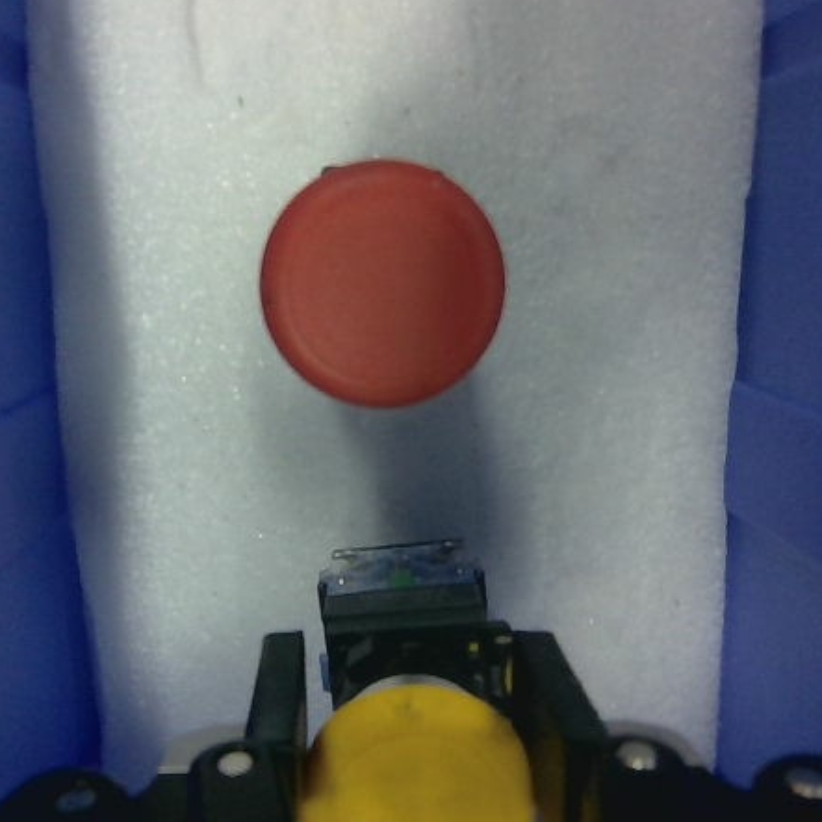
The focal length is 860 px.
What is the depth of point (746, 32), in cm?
20.3
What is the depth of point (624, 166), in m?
0.208
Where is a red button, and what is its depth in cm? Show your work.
Pixel: (383, 266)
Edges: (383, 162), (383, 405)
Size in the image = 405 - 162 = 243 px
Real size ≈ 3.9 cm
Depth = focal length · real size / size in the image = 860 · 3.9 / 243 = 13.8 cm
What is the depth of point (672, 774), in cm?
10.9
